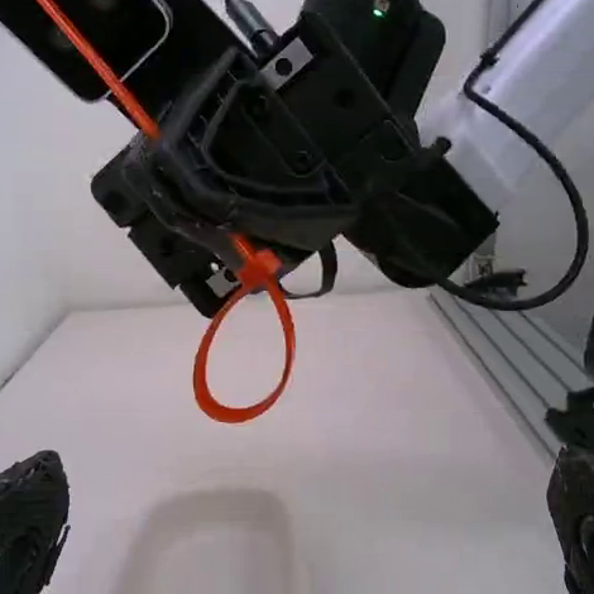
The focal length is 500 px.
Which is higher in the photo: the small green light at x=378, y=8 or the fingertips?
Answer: The small green light at x=378, y=8.
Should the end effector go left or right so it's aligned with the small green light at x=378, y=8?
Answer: Right.
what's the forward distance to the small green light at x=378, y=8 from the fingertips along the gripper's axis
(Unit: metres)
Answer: 0.187 m.
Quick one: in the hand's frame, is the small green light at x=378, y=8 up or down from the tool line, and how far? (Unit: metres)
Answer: 0.092 m up.
